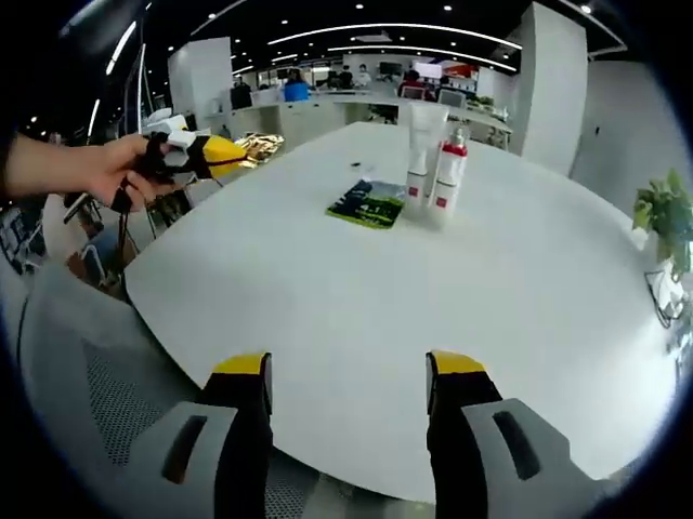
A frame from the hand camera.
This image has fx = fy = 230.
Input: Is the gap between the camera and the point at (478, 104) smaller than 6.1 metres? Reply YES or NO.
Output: YES.
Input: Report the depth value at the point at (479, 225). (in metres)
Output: Around 0.350 metres.
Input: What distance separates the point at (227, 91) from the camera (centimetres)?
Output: Close to 261.1 centimetres.
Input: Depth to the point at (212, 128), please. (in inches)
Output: 124.3 inches.
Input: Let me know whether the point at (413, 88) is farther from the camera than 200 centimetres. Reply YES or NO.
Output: YES.
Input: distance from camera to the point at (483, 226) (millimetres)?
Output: It's roughly 348 millimetres from the lens.
